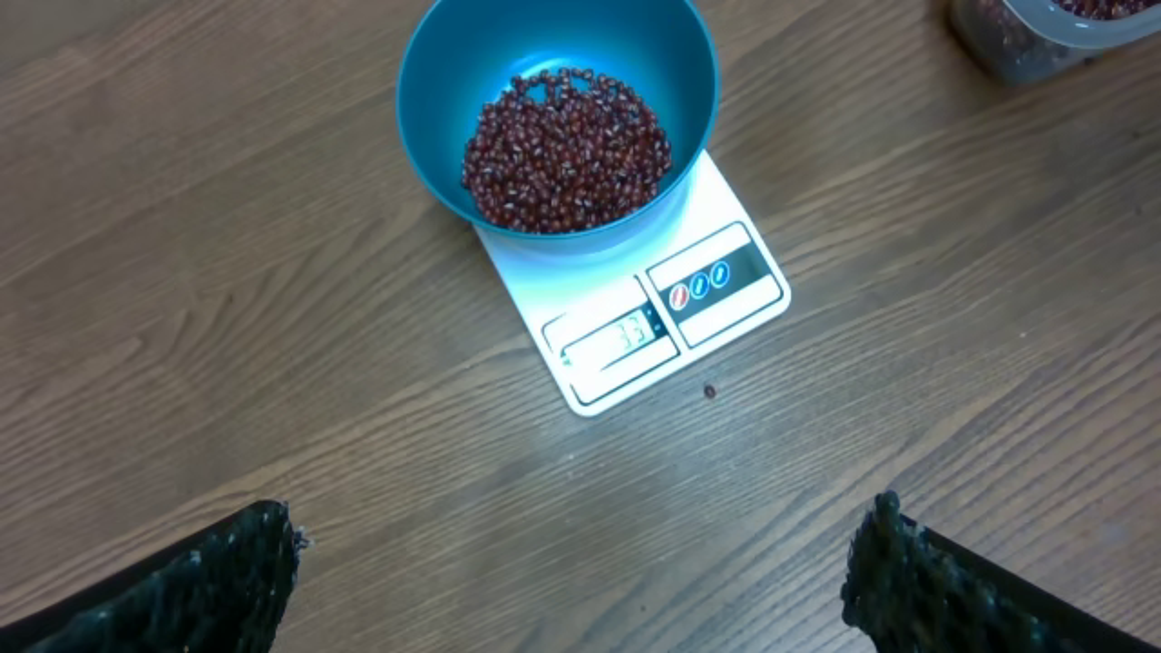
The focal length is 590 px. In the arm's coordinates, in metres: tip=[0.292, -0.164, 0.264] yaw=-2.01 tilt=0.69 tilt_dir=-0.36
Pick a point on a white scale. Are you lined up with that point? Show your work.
White scale: pixel (663, 311)
Where the gripper would land if lowered vertically: (609, 487)
Error right in the image ~ 0.033 m
Error up in the image ~ 0.105 m
Image right, in the arm's axes = (cos(yaw), sin(yaw)) = (cos(-2.01), sin(-2.01)) = (-0.425, -0.905)
Image up, in the arm's axes = (-sin(yaw), cos(yaw)) = (0.905, -0.425)
Move = error right * image right + error up * image up = 0.033 * (-0.425, -0.905) + 0.105 * (0.905, -0.425) = (0.081, -0.074) m
New position = tip + move = (0.292, -0.164) + (0.081, -0.074) = (0.373, -0.238) m
Length of the move = sqrt(0.081**2 + (-0.074)**2) = 0.110 m
Lined up (within 0.02 m)? 0.110 >= 0.02, so no
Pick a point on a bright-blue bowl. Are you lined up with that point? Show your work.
Bright-blue bowl: pixel (436, 73)
Where the gripper would land if lowered vertically: (609, 487)
Error right in the image ~ -0.096 m
Error up in the image ~ 0.230 m
Image right, in the arm's axes = (cos(yaw), sin(yaw)) = (cos(-2.01), sin(-2.01)) = (-0.425, -0.905)
Image up, in the arm's axes = (-sin(yaw), cos(yaw)) = (0.905, -0.425)
Move = error right * image right + error up * image up = -0.096 * (-0.425, -0.905) + 0.230 * (0.905, -0.425) = (0.249, -0.011) m
New position = tip + move = (0.292, -0.164) + (0.249, -0.011) = (0.541, -0.175) m
Length of the move = sqrt(0.249**2 + (-0.011)**2) = 0.249 m
Lined up (within 0.02 m)? 0.249 >= 0.02, so no
